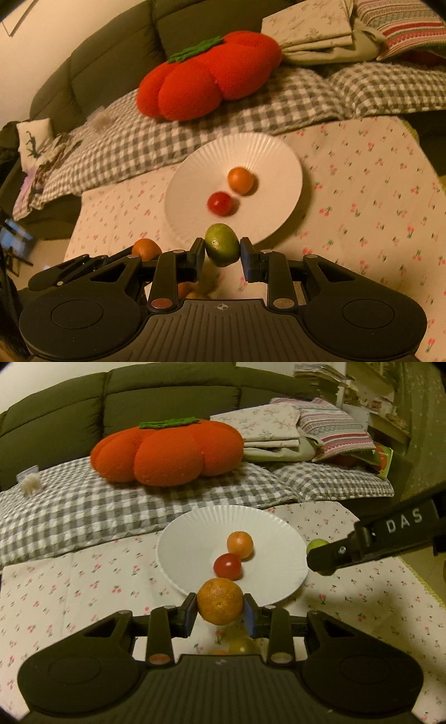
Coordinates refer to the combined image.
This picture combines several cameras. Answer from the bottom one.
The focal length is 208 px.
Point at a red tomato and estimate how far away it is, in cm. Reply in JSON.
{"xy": [227, 566], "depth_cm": 27.0}
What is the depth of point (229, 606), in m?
0.137
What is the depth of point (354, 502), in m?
0.554
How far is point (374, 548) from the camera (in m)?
0.081
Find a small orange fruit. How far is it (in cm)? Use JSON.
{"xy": [240, 544], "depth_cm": 29.7}
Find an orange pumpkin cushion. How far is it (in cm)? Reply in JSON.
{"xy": [168, 451], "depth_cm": 32.9}
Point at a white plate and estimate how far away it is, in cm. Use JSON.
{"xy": [190, 540], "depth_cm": 31.9}
